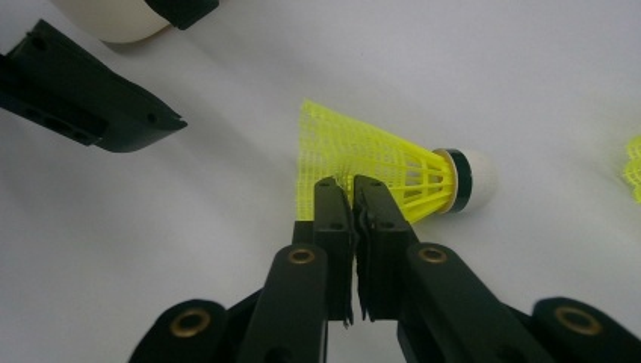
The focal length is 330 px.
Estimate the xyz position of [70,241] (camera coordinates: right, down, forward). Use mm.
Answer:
(-116, 28, 152)

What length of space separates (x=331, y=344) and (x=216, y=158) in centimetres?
10.1

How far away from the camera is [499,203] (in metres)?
0.144

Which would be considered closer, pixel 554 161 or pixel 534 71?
pixel 554 161

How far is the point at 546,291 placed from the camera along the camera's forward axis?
129 millimetres

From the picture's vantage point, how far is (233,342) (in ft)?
0.179

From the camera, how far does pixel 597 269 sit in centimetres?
13.0

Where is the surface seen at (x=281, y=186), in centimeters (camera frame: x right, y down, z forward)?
(-1.8, 0.3, 15.5)

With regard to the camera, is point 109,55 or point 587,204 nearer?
point 587,204

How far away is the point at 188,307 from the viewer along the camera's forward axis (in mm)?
55

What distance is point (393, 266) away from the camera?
0.073 meters

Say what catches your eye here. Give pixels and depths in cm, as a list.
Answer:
- yellow shuttlecock (393, 161): 11.5 cm

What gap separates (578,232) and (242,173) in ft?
0.493

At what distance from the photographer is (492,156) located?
0.154 metres

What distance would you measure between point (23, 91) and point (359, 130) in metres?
0.090

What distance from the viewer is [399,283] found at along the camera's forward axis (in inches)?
2.86

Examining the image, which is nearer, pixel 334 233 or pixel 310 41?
pixel 334 233

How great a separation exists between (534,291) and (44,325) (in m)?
0.201
